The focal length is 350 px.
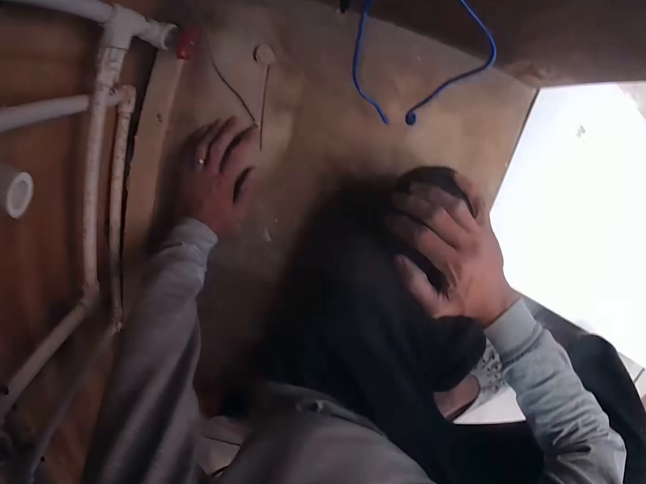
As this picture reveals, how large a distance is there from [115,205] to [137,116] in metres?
0.139

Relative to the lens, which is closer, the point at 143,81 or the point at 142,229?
the point at 143,81

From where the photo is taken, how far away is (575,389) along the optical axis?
0.291 metres

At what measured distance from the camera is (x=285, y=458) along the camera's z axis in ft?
0.842

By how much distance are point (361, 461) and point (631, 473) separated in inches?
13.95

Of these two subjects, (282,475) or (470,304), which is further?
(470,304)

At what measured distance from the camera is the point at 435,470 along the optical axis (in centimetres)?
37.5

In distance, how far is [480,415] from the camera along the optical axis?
2.489 feet

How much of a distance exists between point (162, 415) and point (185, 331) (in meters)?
0.116

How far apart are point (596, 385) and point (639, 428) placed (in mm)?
106

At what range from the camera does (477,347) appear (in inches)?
19.00

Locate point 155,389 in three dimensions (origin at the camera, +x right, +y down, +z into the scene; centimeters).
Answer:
(-14.0, 11.4, 24.1)

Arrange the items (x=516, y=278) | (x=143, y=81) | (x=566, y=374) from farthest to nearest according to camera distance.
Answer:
(x=516, y=278)
(x=143, y=81)
(x=566, y=374)

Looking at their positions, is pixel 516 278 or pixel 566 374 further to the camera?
pixel 516 278

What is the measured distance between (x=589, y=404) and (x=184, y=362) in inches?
17.52

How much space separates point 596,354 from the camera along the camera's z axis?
431 mm

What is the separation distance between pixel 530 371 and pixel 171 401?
0.363 meters

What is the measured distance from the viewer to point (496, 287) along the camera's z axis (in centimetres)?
33.3

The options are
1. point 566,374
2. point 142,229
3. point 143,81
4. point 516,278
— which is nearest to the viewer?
point 566,374

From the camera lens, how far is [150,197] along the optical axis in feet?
1.603

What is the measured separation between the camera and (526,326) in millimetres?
332

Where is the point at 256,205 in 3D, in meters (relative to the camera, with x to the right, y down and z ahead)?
(-0.099, -0.053, 0.505)

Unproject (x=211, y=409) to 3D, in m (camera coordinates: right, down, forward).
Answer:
(-0.212, 0.294, 0.555)
